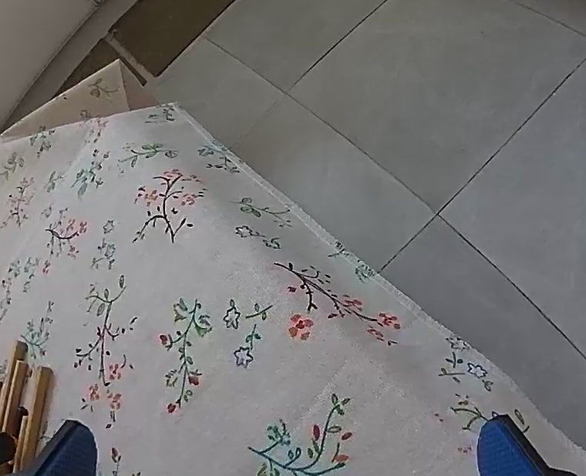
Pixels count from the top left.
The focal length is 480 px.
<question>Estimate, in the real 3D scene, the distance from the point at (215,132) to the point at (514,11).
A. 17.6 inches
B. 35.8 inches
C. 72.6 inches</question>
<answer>A. 17.6 inches</answer>
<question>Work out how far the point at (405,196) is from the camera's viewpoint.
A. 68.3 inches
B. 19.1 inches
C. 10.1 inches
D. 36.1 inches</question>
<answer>B. 19.1 inches</answer>
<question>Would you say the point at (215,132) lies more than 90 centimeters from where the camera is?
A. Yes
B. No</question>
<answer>B. No</answer>
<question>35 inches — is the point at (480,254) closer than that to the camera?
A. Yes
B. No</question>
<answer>A. Yes</answer>
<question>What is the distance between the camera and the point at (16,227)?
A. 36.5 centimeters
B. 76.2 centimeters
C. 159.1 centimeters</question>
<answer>A. 36.5 centimeters</answer>
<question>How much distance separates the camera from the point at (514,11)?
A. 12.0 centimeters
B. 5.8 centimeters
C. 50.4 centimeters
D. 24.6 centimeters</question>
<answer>C. 50.4 centimeters</answer>
